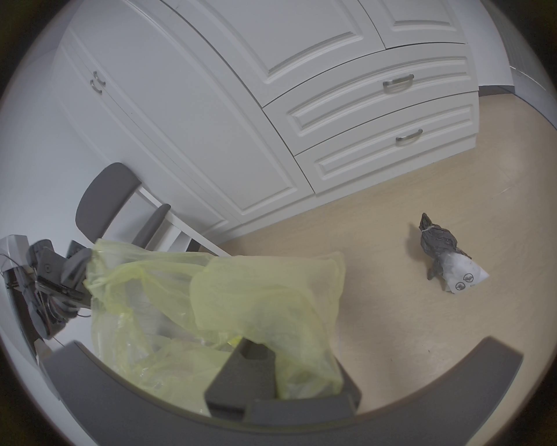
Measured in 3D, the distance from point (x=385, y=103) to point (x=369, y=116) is 68 mm.
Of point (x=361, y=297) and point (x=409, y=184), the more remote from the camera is point (x=409, y=184).
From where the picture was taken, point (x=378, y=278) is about 353 mm away.
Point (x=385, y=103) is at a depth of 304 mm.
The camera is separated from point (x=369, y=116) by 345 mm.
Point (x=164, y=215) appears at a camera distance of 364 mm.
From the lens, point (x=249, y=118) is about 392 mm away.
